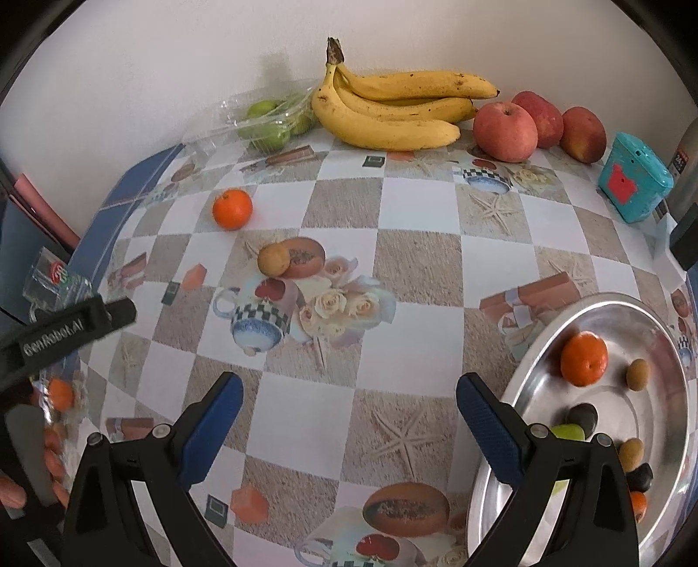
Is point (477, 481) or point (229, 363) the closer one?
point (477, 481)

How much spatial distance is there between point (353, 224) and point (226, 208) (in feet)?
0.382

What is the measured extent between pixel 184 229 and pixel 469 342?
30.2cm

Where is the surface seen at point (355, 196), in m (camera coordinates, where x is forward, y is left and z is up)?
(0.228, -0.007, 0.093)

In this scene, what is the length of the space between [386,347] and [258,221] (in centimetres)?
16.8

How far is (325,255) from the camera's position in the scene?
0.682 ft

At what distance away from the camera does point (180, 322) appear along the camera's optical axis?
20.7cm

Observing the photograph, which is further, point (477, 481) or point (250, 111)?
point (250, 111)

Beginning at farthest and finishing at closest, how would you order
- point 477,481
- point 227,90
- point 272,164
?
point 227,90, point 272,164, point 477,481

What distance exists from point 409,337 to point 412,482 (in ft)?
0.307

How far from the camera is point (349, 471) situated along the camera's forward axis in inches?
5.49

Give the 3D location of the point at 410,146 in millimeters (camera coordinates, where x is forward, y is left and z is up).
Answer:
(234, -64, 155)

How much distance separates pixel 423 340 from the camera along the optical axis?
167mm

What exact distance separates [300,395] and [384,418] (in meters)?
0.056

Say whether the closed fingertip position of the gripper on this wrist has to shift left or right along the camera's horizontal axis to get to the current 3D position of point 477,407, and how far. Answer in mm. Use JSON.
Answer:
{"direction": "right", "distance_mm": 48}

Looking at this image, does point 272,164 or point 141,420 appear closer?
point 141,420

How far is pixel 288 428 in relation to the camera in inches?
6.17

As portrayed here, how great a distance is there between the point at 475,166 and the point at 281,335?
0.242 metres

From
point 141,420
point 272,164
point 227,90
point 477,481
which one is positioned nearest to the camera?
point 477,481

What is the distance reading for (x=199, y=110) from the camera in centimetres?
34.2

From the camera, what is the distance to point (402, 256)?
195 mm

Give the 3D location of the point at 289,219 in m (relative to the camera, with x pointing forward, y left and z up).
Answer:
(0.230, 0.053, 0.072)

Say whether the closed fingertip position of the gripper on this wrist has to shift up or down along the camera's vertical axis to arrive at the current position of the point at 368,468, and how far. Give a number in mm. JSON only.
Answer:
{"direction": "down", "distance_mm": 65}

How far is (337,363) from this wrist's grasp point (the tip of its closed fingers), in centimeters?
4.3

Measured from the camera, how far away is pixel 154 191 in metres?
0.328

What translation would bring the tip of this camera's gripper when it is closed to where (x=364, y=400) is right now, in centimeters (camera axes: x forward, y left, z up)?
(2.9, -0.9, -2.6)

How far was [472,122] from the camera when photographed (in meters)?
0.256
